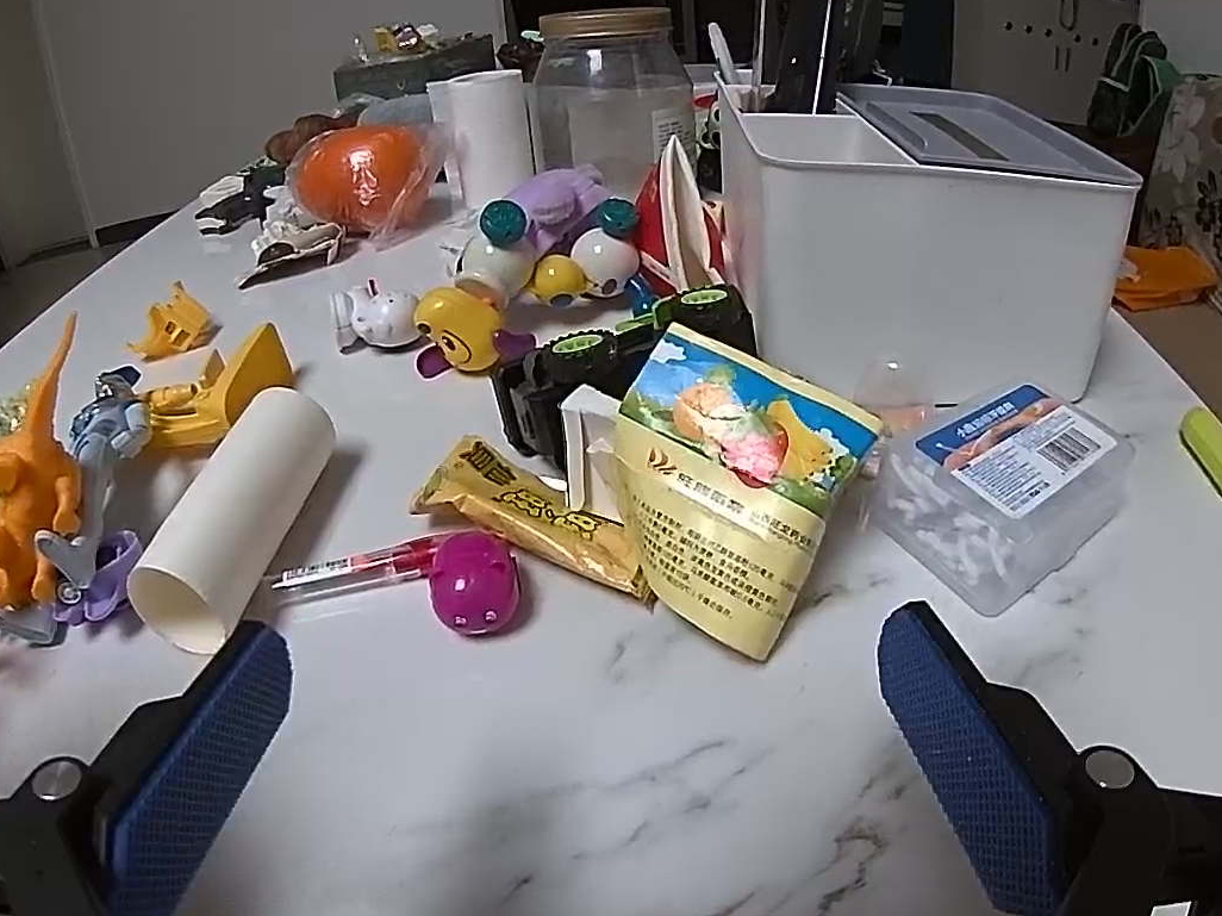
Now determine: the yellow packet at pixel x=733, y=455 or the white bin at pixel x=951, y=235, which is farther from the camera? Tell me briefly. The white bin, by depth.
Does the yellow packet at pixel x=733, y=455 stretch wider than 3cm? yes
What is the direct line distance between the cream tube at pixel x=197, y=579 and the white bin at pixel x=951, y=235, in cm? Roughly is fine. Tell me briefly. Straight line: 27cm.
